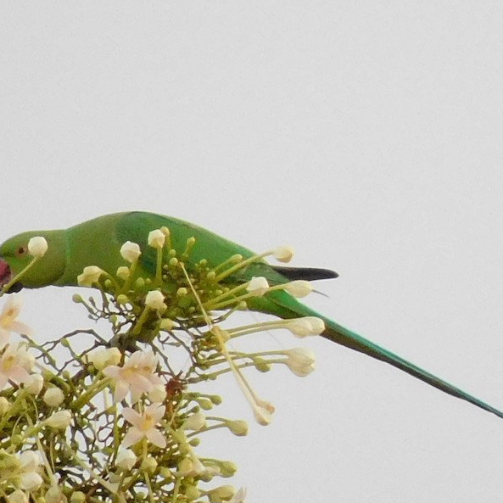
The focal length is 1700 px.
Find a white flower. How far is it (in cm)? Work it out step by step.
Location: (135, 375)
Edge pixels: (114, 387), (158, 361)
Size in the image = √((158 − 114)² + (387 − 361)²) = 51 px
True size ≈ 3.4 cm
Distance from the camera = focal length × true size / size in the image = 1700 × 3.4 / 51 = 113.3 cm
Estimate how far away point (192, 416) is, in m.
1.19
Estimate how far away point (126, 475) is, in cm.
117.2
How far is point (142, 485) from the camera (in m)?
1.19
